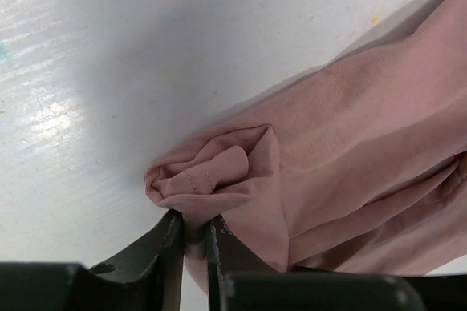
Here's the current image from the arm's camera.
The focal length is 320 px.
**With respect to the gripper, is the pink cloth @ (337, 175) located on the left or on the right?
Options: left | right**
right

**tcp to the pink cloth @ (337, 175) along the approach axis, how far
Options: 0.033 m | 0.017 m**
0.033 m

